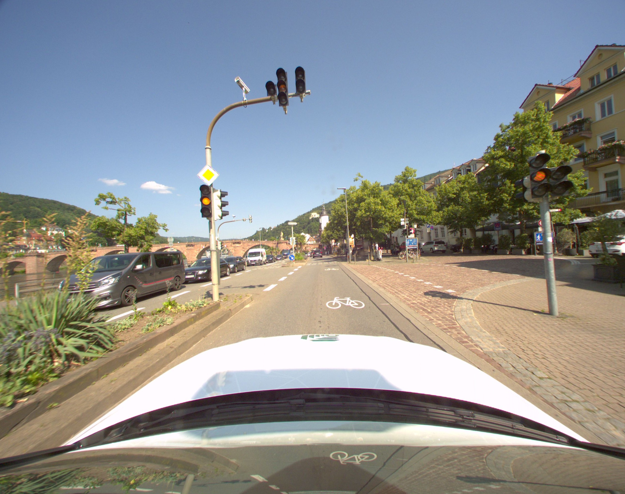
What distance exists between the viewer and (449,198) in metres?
28.8

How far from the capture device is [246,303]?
639 cm

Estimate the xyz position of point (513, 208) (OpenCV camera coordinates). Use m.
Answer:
(15.69, -2.90, 18.69)

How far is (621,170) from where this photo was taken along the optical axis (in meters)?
19.9

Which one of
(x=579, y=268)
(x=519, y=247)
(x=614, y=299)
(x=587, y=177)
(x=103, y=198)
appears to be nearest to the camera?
(x=614, y=299)

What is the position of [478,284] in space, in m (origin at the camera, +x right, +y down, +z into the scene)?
(5.67, 1.33, 8.20)

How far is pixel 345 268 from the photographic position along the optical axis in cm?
1724

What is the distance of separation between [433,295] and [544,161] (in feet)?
12.7

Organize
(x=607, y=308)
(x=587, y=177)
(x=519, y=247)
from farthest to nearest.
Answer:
1. (x=587, y=177)
2. (x=519, y=247)
3. (x=607, y=308)

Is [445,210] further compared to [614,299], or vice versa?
[445,210]

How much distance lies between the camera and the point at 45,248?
2.97 metres

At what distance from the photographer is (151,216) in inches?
676

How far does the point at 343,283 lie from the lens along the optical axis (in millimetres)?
9734

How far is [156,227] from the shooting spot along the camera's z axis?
58.6ft

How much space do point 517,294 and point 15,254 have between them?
9923 millimetres

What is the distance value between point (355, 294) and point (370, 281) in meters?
2.81

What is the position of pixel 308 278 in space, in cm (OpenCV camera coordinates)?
(-46, 171, 1226)

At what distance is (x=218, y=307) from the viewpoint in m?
5.35

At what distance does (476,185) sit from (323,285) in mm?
20008

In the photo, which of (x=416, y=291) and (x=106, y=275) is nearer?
(x=416, y=291)

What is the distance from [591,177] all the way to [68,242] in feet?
115

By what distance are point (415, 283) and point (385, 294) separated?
258 cm

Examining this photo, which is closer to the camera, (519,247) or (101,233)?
(101,233)
